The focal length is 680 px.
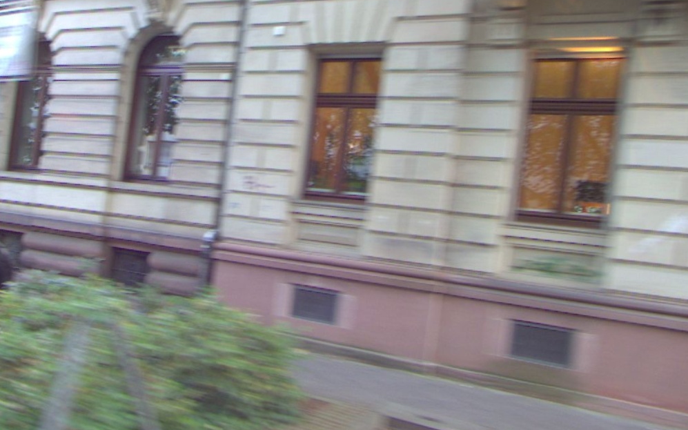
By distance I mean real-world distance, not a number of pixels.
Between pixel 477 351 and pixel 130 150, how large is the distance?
229 inches

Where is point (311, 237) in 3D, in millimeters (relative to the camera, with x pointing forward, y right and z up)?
(8691, -428, -268)

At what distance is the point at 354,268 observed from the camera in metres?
8.28

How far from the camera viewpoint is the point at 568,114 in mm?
8170

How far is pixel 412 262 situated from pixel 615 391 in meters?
2.37

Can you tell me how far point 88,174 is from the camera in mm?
9952

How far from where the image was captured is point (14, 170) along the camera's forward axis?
11.0 m

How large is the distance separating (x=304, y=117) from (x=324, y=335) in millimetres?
2707

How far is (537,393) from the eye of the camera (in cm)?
759

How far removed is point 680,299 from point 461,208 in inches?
89.3

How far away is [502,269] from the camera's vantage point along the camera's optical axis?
8.02m

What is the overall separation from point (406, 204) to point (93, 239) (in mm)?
4770

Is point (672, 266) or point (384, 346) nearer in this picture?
point (672, 266)

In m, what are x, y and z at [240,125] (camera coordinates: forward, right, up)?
(9.09, -1.39, 1.15)

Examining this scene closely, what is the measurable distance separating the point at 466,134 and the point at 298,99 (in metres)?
2.13

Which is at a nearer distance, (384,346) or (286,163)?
(384,346)

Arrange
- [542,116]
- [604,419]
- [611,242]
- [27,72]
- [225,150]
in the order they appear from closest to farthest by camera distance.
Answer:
[27,72] < [604,419] < [611,242] < [542,116] < [225,150]

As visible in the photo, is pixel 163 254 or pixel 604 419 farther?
pixel 163 254

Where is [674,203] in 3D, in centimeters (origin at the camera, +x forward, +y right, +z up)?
(745, 321, 9)

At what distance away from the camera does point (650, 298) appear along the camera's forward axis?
293 inches

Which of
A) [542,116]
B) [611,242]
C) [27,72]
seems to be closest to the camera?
[27,72]

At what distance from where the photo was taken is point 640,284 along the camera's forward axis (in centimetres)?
747

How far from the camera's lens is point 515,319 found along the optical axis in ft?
25.4
